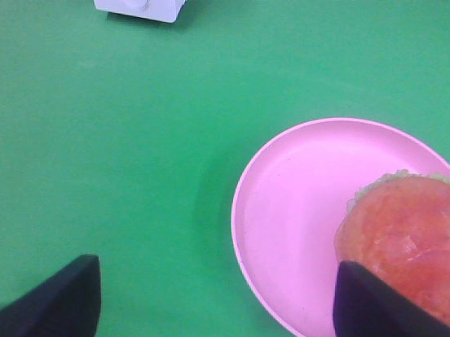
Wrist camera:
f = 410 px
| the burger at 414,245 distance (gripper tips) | 6.9 inches |
